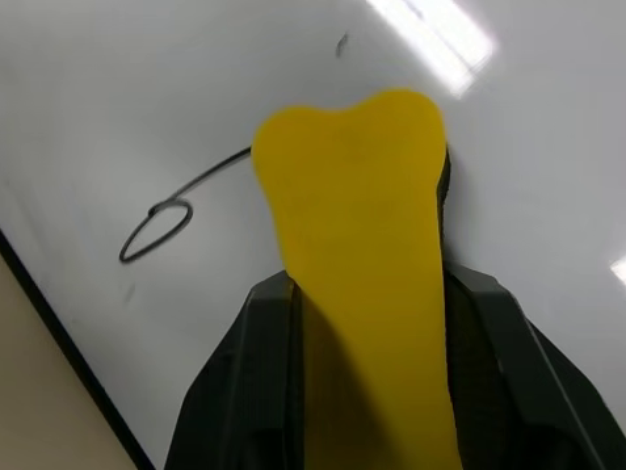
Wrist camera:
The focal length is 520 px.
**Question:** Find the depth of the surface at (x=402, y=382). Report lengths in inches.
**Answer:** around 3.4 in

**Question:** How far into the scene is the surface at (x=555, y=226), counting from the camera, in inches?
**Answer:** around 4.0 in

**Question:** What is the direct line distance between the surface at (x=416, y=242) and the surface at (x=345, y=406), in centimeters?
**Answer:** around 3.0 cm

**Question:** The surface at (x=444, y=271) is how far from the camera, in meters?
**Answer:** around 0.092 m

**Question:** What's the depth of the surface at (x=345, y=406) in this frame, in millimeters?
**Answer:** around 87 mm

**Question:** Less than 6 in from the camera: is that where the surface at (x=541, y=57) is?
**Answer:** yes

